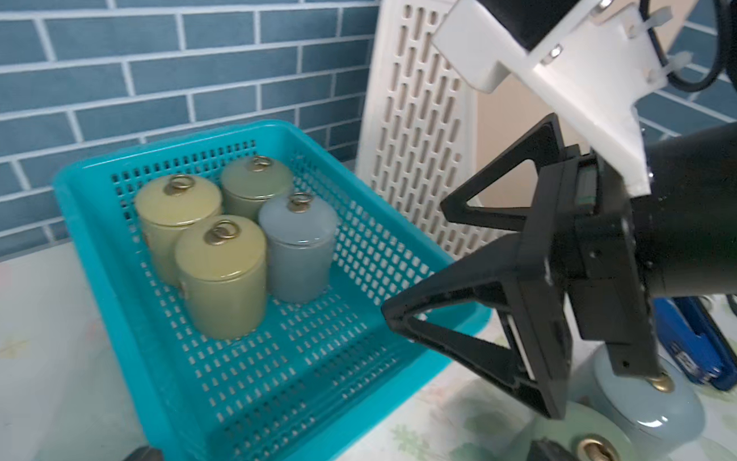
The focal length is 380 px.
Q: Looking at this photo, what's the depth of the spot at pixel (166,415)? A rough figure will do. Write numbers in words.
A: Two hundred fifteen millimetres
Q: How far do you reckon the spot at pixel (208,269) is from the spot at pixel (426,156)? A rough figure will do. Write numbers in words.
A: Two hundred fifty-one millimetres
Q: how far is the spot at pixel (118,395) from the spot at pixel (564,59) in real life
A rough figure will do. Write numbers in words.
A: Three hundred eighty-five millimetres
